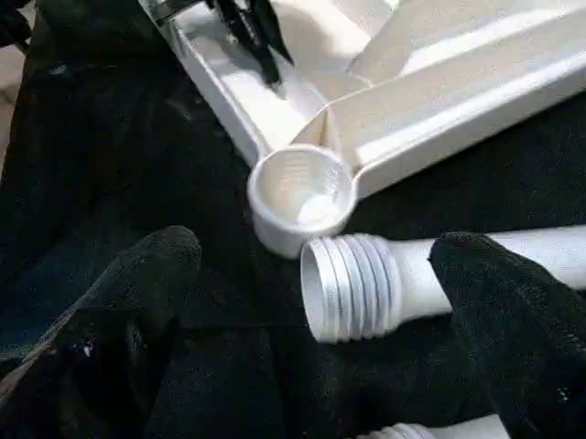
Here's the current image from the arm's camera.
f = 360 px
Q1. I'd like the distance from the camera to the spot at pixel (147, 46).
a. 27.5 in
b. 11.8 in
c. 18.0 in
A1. b

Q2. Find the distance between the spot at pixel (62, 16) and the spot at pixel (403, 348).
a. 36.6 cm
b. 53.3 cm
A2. a

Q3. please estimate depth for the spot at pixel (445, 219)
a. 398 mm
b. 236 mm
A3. b

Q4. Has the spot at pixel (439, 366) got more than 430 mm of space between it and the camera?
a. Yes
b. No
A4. b

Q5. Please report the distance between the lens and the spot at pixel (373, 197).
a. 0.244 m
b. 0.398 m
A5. a

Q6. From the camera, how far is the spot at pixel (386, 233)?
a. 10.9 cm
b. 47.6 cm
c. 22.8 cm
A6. c

